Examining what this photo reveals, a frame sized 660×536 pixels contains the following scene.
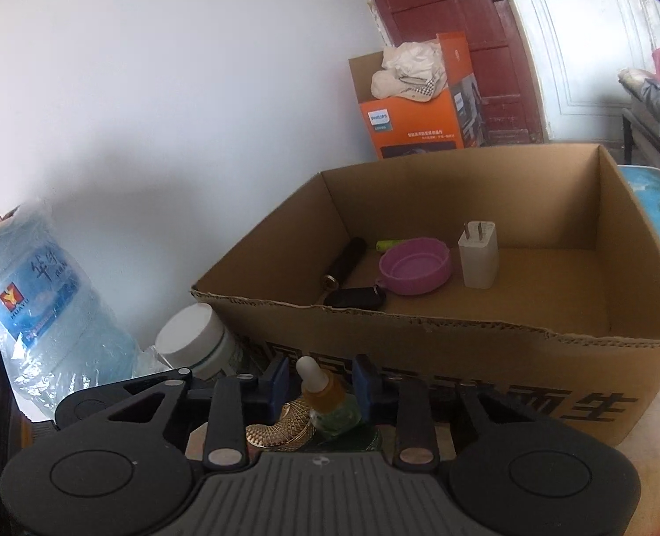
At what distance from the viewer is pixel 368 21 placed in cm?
147.8

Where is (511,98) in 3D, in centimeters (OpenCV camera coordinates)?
(102.6, -96.9, 147.4)

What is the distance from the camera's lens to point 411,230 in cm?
34.9

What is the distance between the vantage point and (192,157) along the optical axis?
0.813m

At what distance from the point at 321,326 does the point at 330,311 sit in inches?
0.64

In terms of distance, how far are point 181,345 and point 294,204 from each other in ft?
0.611

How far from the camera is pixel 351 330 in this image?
0.511 feet

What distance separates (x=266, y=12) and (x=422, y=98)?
0.671m

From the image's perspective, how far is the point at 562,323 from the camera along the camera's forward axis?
0.205m

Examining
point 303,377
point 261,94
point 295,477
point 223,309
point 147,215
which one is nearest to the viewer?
point 295,477

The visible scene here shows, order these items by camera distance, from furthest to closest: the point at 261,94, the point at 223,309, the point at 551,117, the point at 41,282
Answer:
1. the point at 551,117
2. the point at 261,94
3. the point at 41,282
4. the point at 223,309

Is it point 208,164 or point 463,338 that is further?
point 208,164

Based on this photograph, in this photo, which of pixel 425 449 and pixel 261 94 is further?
pixel 261 94

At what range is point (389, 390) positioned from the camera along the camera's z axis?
9.3cm

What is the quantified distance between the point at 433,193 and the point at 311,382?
235 millimetres

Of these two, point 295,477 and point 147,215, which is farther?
point 147,215

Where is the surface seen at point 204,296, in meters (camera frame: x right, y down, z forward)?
(-0.088, 0.019, 0.218)

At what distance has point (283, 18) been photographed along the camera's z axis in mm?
1008

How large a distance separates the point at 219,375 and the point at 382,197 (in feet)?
0.788

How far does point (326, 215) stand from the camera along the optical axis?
1.197ft

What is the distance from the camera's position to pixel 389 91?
1.148 m

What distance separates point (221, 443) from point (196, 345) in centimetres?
14.3

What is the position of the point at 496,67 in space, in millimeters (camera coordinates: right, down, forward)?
(924, -1125, 1400)
